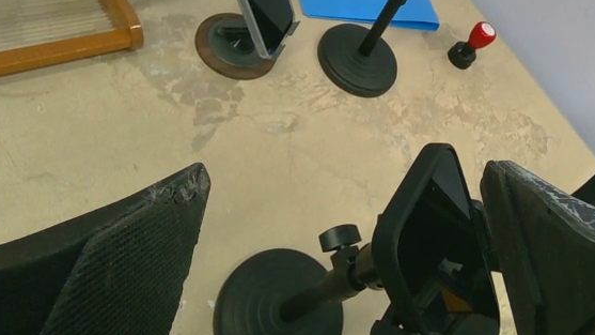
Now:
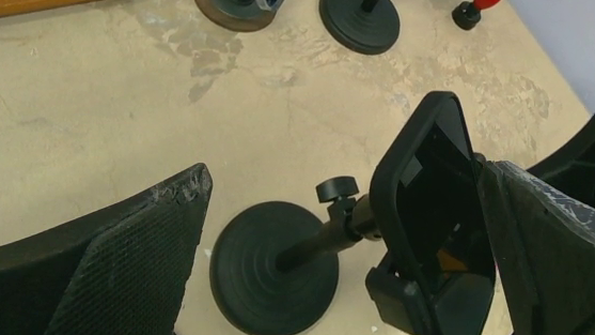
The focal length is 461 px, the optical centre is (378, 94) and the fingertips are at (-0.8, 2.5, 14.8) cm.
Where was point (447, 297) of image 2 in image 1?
out of view
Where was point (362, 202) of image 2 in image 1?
[365, 251]
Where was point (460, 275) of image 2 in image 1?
[466, 316]
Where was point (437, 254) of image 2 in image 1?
[442, 293]
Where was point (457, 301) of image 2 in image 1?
out of view
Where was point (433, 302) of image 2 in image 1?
out of view
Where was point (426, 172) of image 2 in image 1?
[426, 222]
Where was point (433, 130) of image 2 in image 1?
[431, 182]
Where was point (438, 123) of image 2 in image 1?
[436, 178]
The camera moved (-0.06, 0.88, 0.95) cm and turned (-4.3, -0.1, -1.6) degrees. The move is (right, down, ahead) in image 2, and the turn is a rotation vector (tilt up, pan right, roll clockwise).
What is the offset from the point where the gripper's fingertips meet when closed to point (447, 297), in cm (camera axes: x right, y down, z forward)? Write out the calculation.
Same point in image 1: out of view, so can't triangulate
Depth by eye: about 21.1 cm
Right of the camera = (x - centre x) * depth / focal length = (447 - 378) * 21.1 / 461 = 3.2 cm
Down from the camera = (y - centre y) * depth / focal length = (297 - 94) * 21.1 / 461 = 9.3 cm
From the fingertips = (right, down, depth) - fingertips = (3.2, 9.3, 21.1) - (-0.8, 2.5, 14.8) = (4.0, 6.8, 6.3) cm
If I closed now, would that point be between the fingertips? no
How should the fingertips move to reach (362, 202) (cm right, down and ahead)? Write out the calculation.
Same point in image 1: (365, 251)
Lens distortion: small
With the camera's turn undone = (365, 251) rotated by (4.3, 0.1, 1.6) degrees = (362, 213)
Disparity in y = 213 - 202 = 11 px
Pixels from centre = 213 - 94 = 119 px
Depth = (focal length * move down - pixels from centre * move ahead) / disparity = (461 * 0.88 - 119 * 0.95) / 11 = (405.68 - 113.05) / 11 = 292.63 / 11 = 26.6 cm
Right of the camera = (x - centre x) * depth / focal length = (362 - 378) * 26.6 / 461 = -0.9 cm
Down from the camera = (y - centre y) * depth / focal length = (202 - 94) * 26.6 / 461 = 6.2 cm
From the fingertips = (right, down, depth) - fingertips = (-0.9, 6.2, 26.6) - (-0.8, 2.5, 14.8) = (-0.1, 3.7, 11.8) cm
If I closed now, would that point be between the fingertips? no
